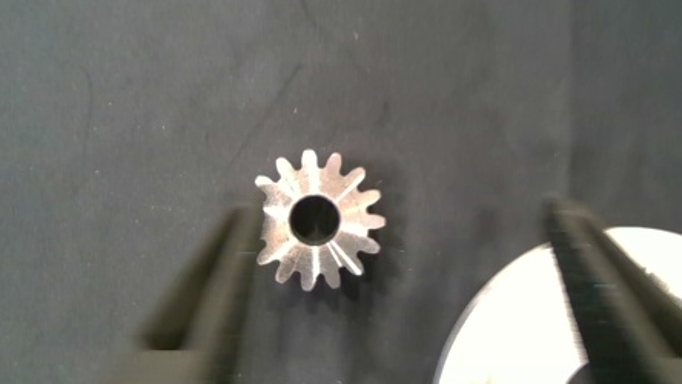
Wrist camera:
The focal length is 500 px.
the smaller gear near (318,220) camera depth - 155 millimetres
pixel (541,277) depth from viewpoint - 172 millimetres
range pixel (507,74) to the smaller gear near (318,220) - 87 millimetres
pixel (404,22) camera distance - 176 millimetres
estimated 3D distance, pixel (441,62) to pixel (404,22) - 19 millimetres
